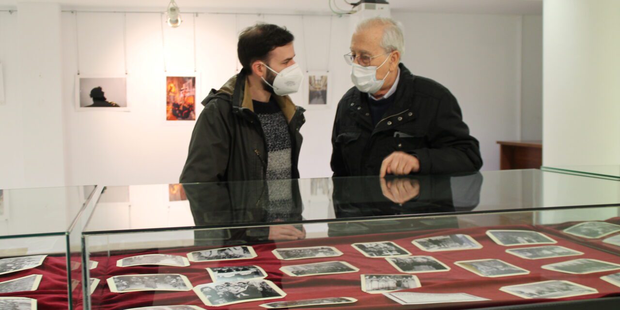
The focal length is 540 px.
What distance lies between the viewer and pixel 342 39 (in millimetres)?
7074

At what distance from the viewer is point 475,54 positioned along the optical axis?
762 centimetres

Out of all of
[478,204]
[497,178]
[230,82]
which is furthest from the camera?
[230,82]

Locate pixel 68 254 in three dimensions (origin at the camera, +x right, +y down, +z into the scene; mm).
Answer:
(-396, 162, 878)

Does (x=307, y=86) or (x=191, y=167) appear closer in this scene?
(x=191, y=167)

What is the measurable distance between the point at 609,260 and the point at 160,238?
1096 mm

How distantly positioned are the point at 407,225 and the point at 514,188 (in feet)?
1.60

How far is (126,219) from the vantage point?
42.6 inches

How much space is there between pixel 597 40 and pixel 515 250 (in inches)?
134

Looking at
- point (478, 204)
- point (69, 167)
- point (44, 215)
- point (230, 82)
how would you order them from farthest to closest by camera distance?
point (69, 167) > point (230, 82) > point (478, 204) > point (44, 215)

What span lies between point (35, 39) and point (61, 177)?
5.39ft

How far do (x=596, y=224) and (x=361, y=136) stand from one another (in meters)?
1.23

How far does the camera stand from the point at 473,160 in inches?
91.9

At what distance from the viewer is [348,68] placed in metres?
7.02

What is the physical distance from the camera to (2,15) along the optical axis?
6.48 metres

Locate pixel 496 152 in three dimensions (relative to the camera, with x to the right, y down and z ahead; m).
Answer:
(2.70, -0.04, 7.74)

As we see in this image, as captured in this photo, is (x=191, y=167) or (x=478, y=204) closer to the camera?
(x=478, y=204)

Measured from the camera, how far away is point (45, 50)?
6.30 meters

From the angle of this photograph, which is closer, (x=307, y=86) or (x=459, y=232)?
(x=459, y=232)

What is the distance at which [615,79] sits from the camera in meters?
4.01

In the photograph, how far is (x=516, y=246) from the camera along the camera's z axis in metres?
1.39

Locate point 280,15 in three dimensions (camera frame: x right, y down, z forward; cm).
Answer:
(-38, -181, 694)

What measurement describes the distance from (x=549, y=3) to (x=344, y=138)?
3.09 metres
